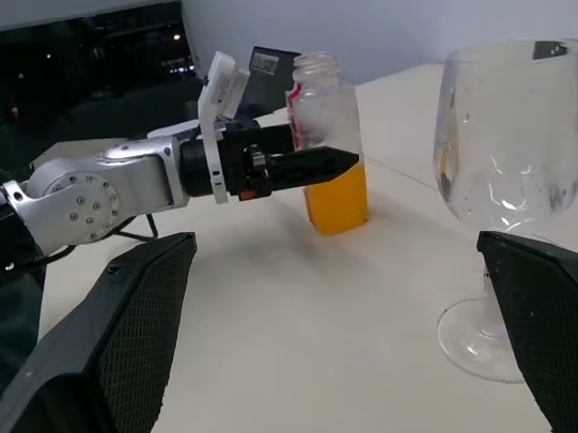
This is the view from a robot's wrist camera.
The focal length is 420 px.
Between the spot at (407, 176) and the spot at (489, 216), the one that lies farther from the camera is the spot at (407, 176).
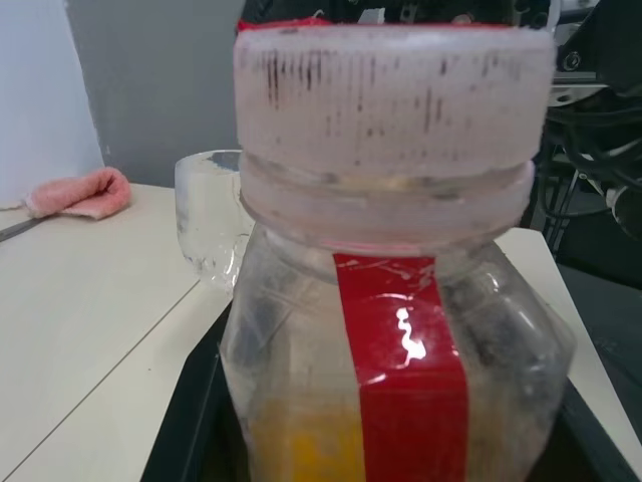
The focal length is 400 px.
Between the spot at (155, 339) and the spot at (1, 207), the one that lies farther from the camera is the spot at (1, 207).
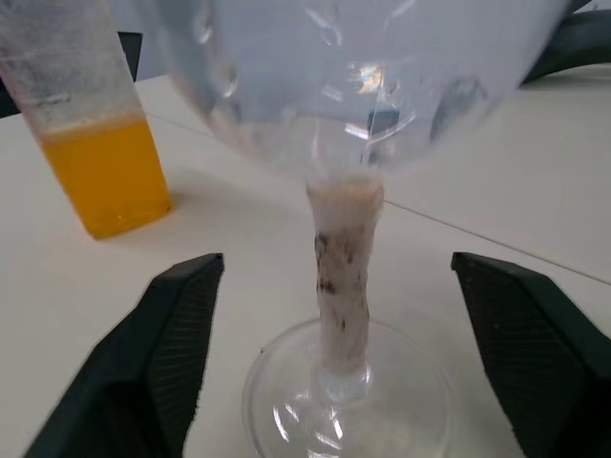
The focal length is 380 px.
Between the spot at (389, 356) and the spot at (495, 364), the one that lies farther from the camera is the spot at (389, 356).
